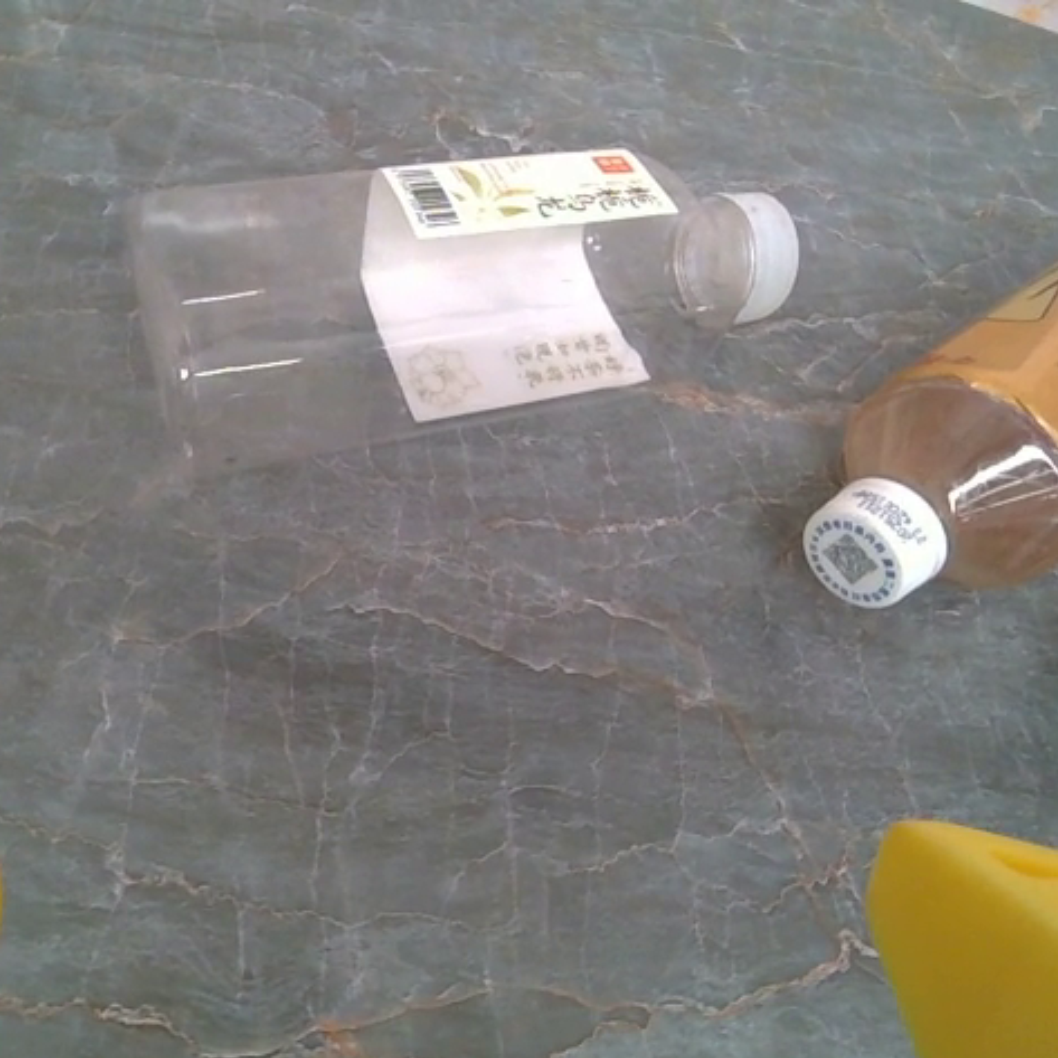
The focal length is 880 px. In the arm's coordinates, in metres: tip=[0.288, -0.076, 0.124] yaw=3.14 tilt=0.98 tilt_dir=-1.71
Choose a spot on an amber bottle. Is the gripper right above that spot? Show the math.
Amber bottle: at (1014, 437)
Spot straight below the gripper: (335, 949)
Error right in the picture ≈ 0.158 m
Error up in the picture ≈ 0.111 m
Picture right, in the arm's axes = (cos(yaw), sin(yaw)) = (cos(3.14), sin(3.14)) = (-1.000, 0.002)
Picture up, in the arm's axes = (-sin(yaw), cos(yaw)) = (-0.002, -1.000)
Move = error right × picture right + error up × picture up = 0.158 × (-1.000, 0.002) + 0.111 × (-0.002, -1.000) = (-0.158, -0.111) m
Goal = tip + move = (0.288, -0.076) + (-0.158, -0.111) = (0.130, -0.187) m
Length of the move = √((-0.158)² + (-0.111)²) = 0.193 m
Lined up (within 0.02 m)? 0.193 ≥ 0.02, so no
